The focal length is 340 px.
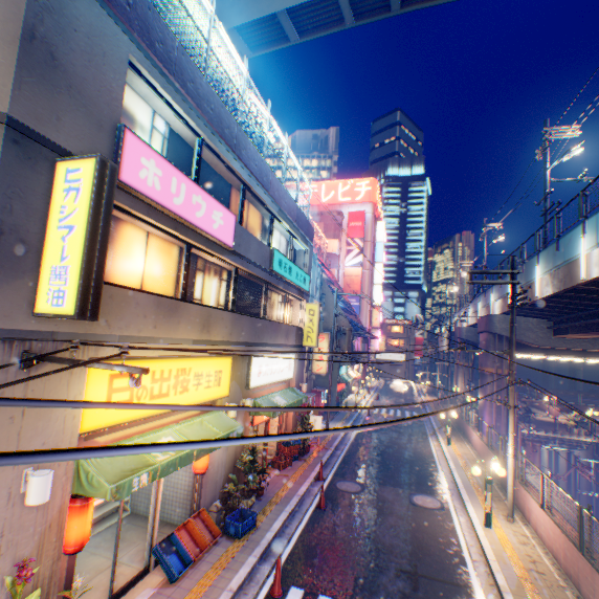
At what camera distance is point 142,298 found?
7275mm

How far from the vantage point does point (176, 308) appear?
8.35m

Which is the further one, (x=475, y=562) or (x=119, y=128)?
(x=475, y=562)

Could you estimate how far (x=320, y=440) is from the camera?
2057 cm

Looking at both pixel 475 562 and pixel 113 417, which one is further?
pixel 475 562

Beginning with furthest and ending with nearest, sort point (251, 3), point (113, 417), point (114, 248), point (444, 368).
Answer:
point (444, 368) > point (251, 3) > point (114, 248) > point (113, 417)

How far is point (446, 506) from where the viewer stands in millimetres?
13371

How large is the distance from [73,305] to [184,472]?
772cm

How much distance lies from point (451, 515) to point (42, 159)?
1612 centimetres

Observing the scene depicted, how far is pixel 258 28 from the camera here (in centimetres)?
2093

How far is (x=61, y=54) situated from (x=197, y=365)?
7.12 m

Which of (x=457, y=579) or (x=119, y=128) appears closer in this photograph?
(x=119, y=128)

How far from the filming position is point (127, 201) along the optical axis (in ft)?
22.4

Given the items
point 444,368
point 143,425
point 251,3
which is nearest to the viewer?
point 143,425

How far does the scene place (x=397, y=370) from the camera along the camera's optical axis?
72677 millimetres

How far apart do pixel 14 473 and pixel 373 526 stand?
35.5 ft

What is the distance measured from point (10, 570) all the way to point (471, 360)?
42.2 m

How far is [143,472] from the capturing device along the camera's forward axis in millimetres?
6414

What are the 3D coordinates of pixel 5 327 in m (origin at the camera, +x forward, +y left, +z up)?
(4.77, 4.21, -0.40)

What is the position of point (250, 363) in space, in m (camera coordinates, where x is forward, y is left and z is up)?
(12.89, 1.90, -2.52)

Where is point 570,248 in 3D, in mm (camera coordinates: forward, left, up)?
(15132, -12102, 2245)

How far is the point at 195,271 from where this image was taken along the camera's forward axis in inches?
398

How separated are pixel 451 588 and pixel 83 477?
9.50 meters
